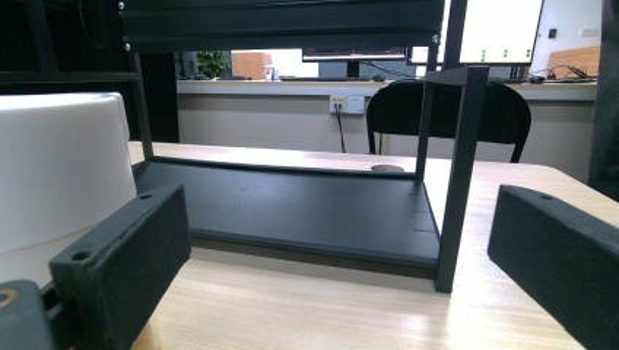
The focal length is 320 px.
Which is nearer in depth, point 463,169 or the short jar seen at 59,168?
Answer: The short jar seen at 59,168.
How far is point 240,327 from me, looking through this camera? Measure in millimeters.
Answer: 172 mm.
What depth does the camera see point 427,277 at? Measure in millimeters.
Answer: 216 mm.
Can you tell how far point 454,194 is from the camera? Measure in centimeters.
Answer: 18.1 cm.
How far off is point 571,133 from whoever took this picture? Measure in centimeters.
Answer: 136.4 cm.
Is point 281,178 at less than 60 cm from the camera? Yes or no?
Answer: Yes.
